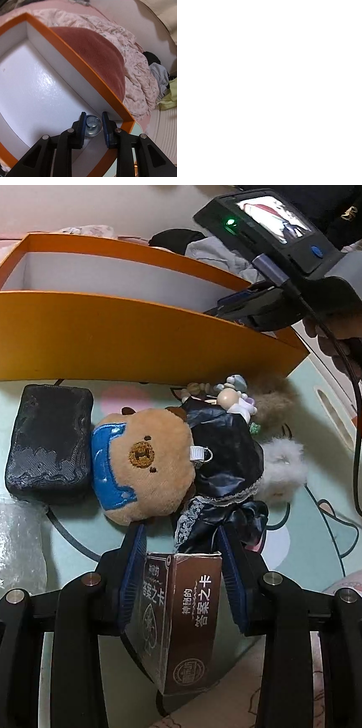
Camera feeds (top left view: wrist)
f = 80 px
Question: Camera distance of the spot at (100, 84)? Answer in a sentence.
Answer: In this image, the depth of the spot at (100, 84) is roughly 3.6in.

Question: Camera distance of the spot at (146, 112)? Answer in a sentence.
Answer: In this image, the depth of the spot at (146, 112) is roughly 21.9in.

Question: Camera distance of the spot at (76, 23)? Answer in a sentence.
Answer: In this image, the depth of the spot at (76, 23) is roughly 16.6in.

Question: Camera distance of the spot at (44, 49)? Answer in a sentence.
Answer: In this image, the depth of the spot at (44, 49) is roughly 4.3in.

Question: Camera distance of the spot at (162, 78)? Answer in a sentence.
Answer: In this image, the depth of the spot at (162, 78) is roughly 26.4in.

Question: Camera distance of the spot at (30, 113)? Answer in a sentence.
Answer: In this image, the depth of the spot at (30, 113) is roughly 3.8in.

